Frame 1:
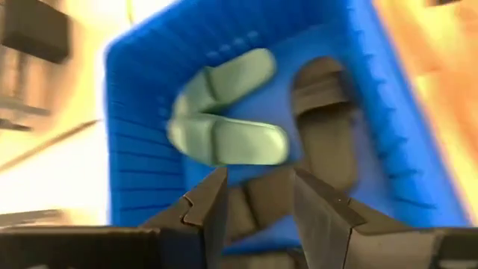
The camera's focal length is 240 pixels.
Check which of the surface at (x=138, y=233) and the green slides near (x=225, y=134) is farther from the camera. The green slides near (x=225, y=134)
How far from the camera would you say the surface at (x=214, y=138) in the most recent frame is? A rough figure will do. Around 0.49 m
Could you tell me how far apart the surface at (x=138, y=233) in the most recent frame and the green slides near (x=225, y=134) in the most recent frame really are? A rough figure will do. Around 0.45 m
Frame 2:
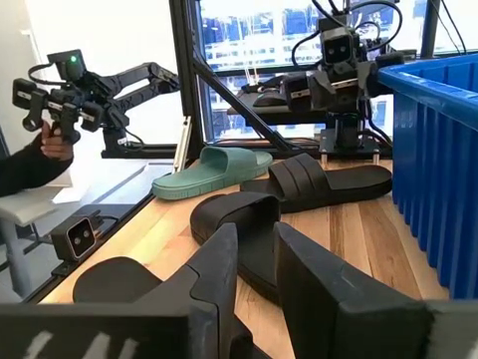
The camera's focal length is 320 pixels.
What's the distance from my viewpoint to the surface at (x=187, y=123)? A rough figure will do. Around 0.75 m
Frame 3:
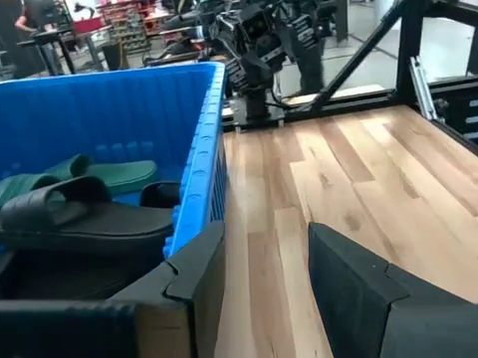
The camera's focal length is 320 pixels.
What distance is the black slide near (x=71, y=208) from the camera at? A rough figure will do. Around 0.39 m
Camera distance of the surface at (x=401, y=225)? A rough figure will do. Around 0.45 m
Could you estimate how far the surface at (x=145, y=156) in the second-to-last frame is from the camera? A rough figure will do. Around 0.86 m
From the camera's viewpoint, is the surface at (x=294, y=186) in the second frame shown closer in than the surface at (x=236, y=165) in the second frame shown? Yes
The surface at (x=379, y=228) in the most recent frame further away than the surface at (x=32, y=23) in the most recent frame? No
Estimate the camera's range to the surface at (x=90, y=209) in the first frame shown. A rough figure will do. Around 2.18 m
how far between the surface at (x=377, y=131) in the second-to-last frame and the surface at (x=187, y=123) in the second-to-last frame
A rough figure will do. Around 0.43 m
